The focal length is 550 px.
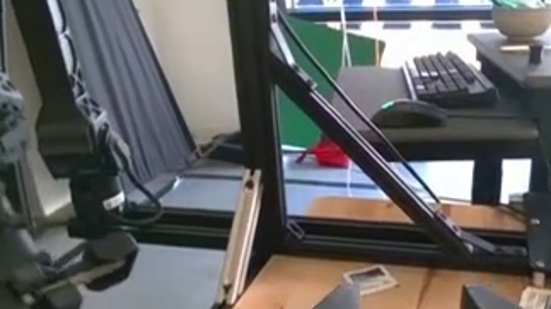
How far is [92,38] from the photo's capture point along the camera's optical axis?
2.800 meters

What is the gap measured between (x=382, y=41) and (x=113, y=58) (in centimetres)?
158.6

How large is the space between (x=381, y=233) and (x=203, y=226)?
0.234m

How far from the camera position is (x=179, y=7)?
3314 mm

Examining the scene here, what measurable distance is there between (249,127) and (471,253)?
0.286 m

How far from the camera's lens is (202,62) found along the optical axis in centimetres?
338.0

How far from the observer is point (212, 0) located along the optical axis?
3.250 metres

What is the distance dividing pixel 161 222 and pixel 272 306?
9.93 inches

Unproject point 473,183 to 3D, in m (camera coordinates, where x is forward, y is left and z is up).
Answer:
(0.922, -0.345, -0.049)

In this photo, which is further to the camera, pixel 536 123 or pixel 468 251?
pixel 536 123

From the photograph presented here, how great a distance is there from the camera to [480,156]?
89.1cm

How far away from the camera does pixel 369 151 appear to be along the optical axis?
603 millimetres

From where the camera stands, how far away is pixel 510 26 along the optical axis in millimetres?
1181

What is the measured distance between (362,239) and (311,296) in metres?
0.113

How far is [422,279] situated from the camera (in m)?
0.584

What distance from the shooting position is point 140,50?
3.172 meters

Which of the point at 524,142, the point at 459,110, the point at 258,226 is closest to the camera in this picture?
the point at 258,226

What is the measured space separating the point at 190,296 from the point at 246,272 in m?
0.066

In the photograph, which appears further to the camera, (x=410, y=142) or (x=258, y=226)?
(x=410, y=142)

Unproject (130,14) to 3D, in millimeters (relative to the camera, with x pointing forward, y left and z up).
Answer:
(3115, 738, 721)

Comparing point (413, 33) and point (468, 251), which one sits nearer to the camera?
point (468, 251)

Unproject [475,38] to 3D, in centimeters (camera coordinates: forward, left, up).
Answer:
(131.2, -48.5, 28.3)

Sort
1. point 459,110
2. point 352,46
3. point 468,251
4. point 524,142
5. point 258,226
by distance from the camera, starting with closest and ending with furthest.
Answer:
point 468,251 → point 258,226 → point 524,142 → point 459,110 → point 352,46
